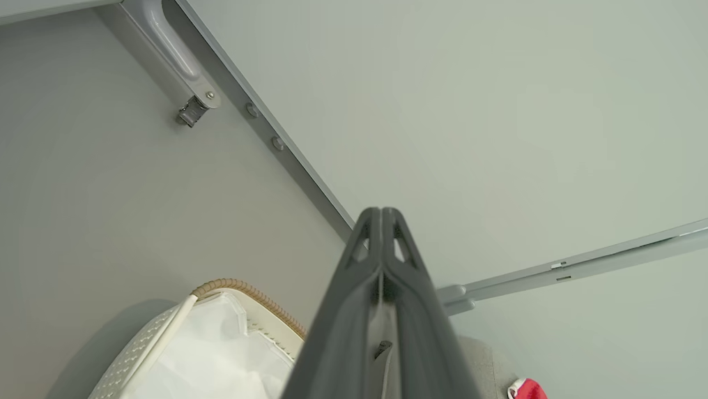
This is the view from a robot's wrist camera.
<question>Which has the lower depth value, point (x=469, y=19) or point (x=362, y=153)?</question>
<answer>point (x=469, y=19)</answer>
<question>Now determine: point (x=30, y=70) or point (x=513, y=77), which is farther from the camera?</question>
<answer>point (x=513, y=77)</answer>
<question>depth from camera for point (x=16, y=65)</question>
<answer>0.478 m</answer>
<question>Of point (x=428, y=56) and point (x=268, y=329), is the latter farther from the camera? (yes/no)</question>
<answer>no</answer>
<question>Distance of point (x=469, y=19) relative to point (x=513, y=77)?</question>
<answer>0.135 m</answer>
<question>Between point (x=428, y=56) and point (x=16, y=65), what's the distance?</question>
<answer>0.640 m</answer>
